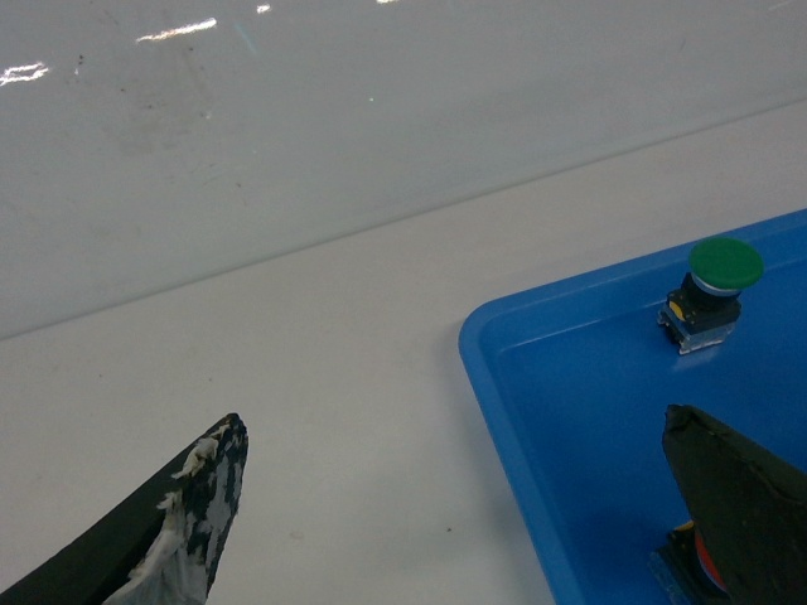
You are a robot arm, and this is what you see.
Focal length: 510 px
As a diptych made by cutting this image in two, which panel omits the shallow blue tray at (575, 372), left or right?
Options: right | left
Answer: left
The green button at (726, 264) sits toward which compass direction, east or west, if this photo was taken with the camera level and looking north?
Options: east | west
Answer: east
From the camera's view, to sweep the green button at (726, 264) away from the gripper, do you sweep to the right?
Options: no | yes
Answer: yes
